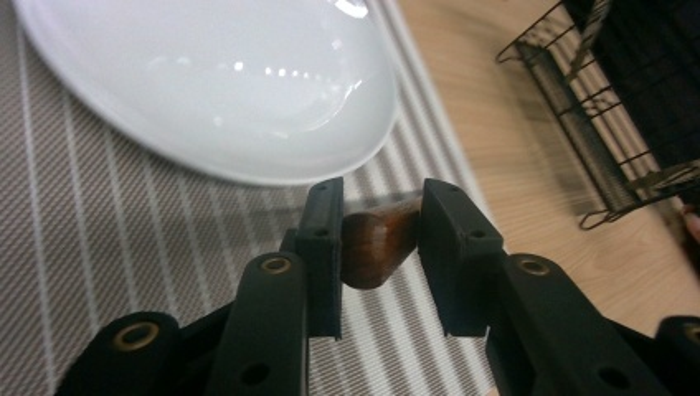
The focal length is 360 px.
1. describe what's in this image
A dark gripper holds a brown wooden piece over a striped placemat, with a white plate beside it and a black wire basket on a wood-look surface.
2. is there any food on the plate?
No, the plate is empty.
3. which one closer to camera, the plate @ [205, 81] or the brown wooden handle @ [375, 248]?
The brown wooden handle
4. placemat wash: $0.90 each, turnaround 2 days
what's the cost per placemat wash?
$0.90
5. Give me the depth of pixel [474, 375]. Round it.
20 cm
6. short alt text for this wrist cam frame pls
Gripper holding a brown wooden object near a white plate
